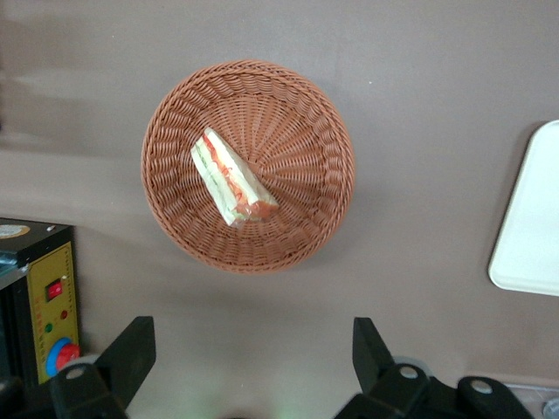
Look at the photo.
Not the length, the width: how wide is the basket? 29.1cm
What depth would a depth sensor at the camera report for the sandwich? 41.8cm
